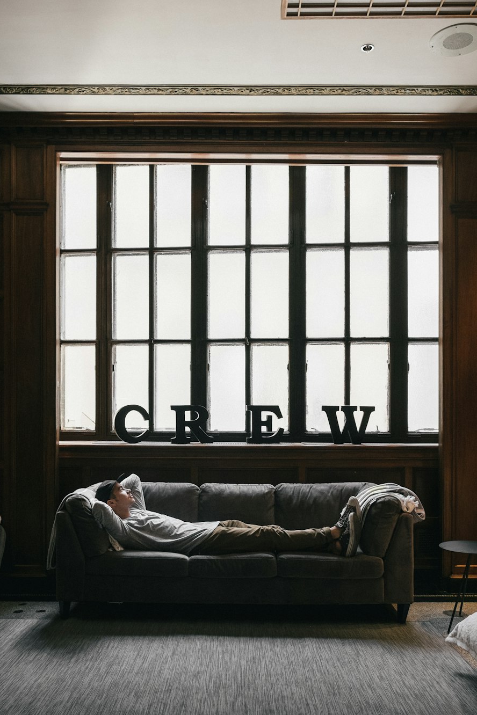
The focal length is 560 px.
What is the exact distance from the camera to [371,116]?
4024 millimetres

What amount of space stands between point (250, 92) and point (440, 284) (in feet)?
6.19

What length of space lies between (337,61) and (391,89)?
1.72 feet

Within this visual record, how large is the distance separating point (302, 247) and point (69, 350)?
6.69 feet

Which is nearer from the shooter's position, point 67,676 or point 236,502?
point 67,676

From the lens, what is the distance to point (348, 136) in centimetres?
413

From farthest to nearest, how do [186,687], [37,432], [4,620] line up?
[37,432] > [4,620] > [186,687]

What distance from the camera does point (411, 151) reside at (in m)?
4.11

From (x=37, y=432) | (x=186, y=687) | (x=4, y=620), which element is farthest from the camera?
(x=37, y=432)

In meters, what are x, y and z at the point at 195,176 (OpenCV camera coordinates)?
(-0.35, -1.44, 4.53)

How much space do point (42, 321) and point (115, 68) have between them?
1.74 m

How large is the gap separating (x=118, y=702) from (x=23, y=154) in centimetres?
356

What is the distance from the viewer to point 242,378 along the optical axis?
4477 mm

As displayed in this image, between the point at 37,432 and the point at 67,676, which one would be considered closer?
the point at 67,676

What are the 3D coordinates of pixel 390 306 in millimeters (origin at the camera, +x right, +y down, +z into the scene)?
(1192, -400, 4407)

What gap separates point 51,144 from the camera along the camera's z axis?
13.5 ft

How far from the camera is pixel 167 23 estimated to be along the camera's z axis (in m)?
3.05

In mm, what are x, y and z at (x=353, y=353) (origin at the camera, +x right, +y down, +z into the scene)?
(905, -30, 4432)

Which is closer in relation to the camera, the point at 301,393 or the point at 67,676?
the point at 67,676

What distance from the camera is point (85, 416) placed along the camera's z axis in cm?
449

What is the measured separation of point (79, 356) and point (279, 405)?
1.66 metres

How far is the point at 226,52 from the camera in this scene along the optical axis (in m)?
3.32

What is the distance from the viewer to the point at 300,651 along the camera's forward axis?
2924 mm
